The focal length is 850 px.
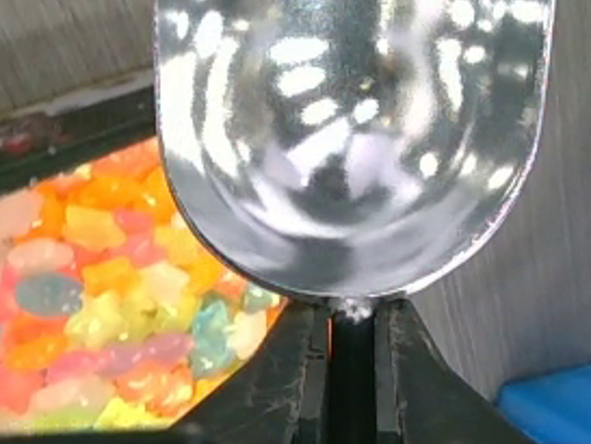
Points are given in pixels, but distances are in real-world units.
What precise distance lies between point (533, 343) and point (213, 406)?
0.460m

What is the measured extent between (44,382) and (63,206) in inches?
2.38

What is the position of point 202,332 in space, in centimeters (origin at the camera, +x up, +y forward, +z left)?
(-4.3, 33.6, 3.5)

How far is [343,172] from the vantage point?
132mm

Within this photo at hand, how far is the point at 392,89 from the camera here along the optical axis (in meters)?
0.130

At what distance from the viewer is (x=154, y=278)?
1.012 feet

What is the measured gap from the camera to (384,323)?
12.5cm

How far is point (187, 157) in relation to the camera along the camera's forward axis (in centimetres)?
13.2

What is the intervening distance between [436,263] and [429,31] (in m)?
0.036

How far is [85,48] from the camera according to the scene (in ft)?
0.927

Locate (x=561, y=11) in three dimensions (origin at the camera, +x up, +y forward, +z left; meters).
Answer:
(0.111, 0.437, -0.141)

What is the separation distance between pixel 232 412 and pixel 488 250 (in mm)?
387

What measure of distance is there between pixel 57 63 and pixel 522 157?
0.188 m

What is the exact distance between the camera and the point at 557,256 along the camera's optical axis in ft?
1.674

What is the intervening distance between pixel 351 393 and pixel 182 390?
0.757ft

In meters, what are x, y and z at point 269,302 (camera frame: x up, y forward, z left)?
(-0.033, 0.355, 0.010)

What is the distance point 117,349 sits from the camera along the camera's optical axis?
308 millimetres

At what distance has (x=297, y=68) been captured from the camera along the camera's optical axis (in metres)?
0.130
